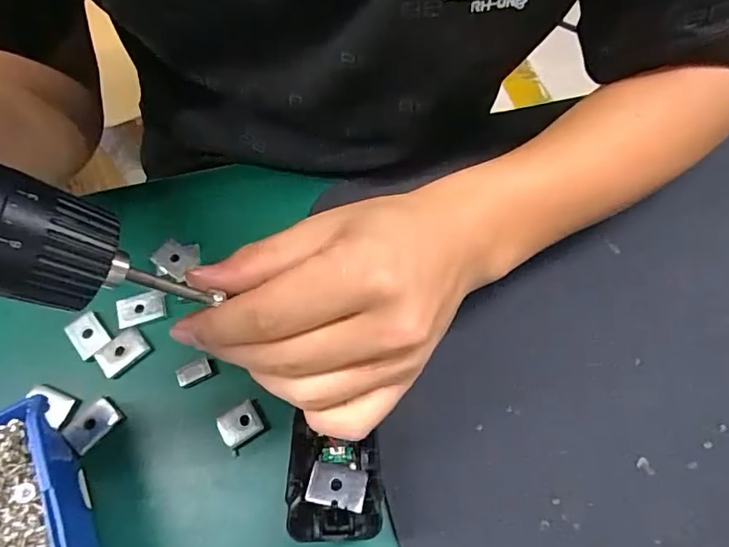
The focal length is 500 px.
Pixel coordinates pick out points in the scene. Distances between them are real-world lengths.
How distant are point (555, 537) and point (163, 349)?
23.9 cm

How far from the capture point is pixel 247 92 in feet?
1.005

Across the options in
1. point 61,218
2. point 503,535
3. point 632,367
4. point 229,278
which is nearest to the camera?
point 61,218

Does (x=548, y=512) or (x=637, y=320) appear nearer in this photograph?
(x=548, y=512)

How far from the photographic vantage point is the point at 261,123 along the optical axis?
1.088 ft

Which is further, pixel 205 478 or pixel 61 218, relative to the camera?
pixel 205 478

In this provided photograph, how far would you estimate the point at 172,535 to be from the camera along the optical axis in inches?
10.32

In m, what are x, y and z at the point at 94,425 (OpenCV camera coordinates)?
(-0.154, 0.086, 0.279)

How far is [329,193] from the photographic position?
0.349 m

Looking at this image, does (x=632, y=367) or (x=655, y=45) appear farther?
(x=632, y=367)

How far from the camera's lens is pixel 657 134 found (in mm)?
265

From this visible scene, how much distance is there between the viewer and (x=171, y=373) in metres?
0.299

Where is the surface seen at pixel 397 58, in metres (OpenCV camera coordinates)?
(0.017, -0.113, 0.261)

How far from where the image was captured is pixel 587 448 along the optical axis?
272mm

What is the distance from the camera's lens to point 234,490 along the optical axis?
0.272m

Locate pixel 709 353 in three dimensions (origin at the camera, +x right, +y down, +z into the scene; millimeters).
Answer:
(195, 45, 292)

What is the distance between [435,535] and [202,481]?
5.03 inches

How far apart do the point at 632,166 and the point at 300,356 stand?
7.78 inches

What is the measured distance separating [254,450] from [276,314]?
0.137 meters

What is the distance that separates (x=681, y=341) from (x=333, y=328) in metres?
0.224

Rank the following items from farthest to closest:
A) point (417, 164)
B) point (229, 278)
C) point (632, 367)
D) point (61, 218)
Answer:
point (417, 164) > point (632, 367) > point (229, 278) > point (61, 218)

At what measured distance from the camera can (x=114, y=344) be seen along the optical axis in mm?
299

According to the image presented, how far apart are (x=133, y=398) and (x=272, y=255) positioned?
159 mm
